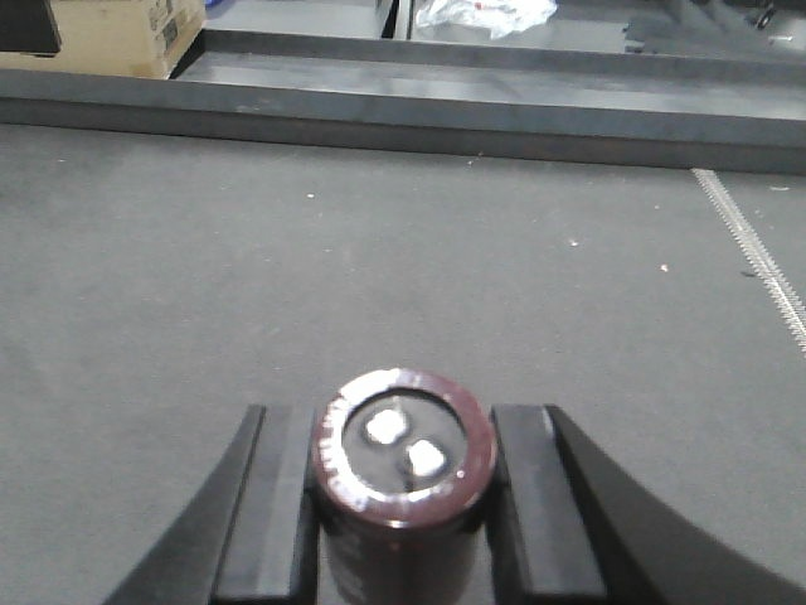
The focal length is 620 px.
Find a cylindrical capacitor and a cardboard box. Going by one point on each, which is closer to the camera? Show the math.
Cylindrical capacitor: at (404, 441), depth ≈ 9.7 cm
Cardboard box: at (139, 38), depth ≈ 76.5 cm
Depths: 9.7 < 76.5
Closer: cylindrical capacitor
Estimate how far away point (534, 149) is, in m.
0.81
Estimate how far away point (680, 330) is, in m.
0.59
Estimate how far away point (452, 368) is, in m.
0.55
